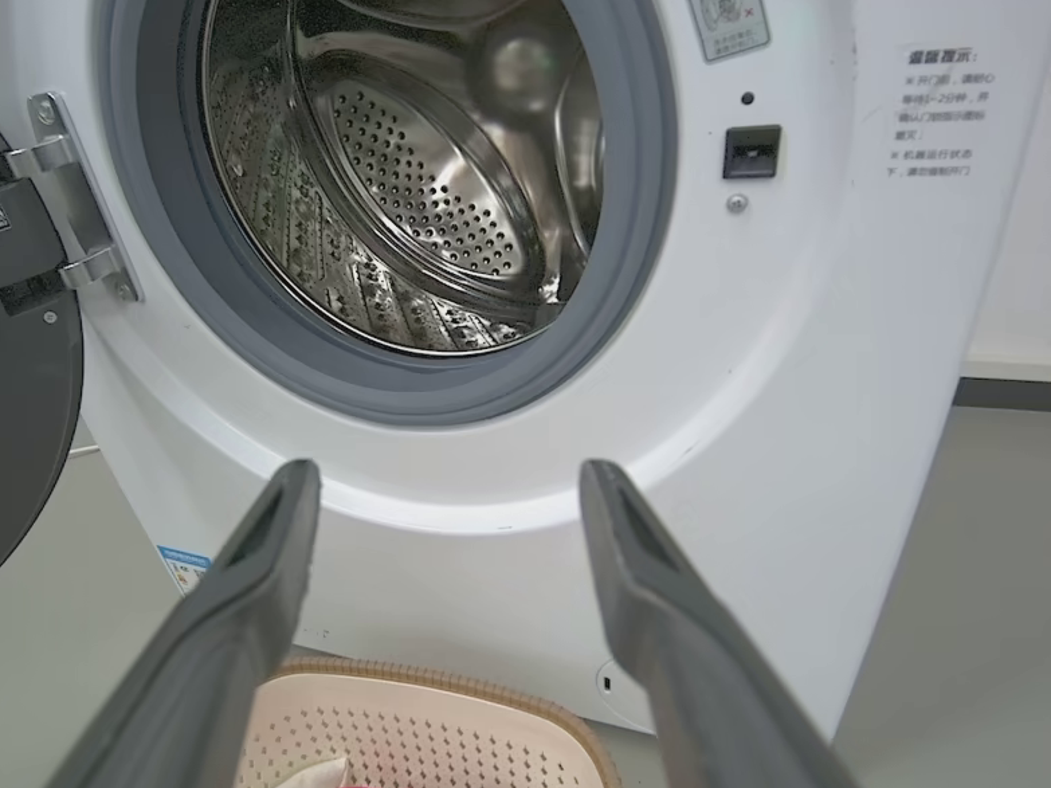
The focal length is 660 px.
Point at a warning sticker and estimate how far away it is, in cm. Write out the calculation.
Pixel: (945, 104)
Endpoints: (931, 179), (953, 46)
Apparent span = √((953 - 931)² + (179 - 46)²) = 135 px
Actual span ≈ 4.7 cm
Depth = focal length · actual span / apparent span = 660 · 4.7 / 135 = 23.0 cm
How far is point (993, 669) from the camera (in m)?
0.579
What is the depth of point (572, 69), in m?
0.635
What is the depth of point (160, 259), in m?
0.460
